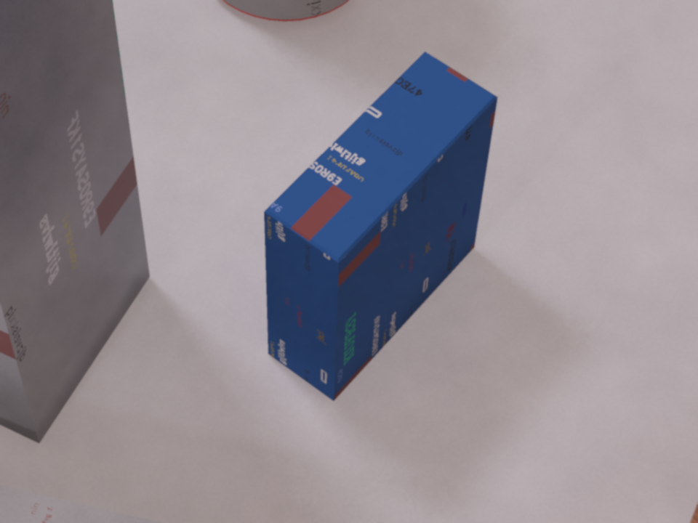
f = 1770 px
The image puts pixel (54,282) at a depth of 51.8 cm.
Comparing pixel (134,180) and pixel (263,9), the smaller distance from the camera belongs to pixel (134,180).
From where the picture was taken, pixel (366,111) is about 52.8 cm away.
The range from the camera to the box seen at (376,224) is 50.8 cm.
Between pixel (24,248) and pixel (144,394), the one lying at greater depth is pixel (144,394).
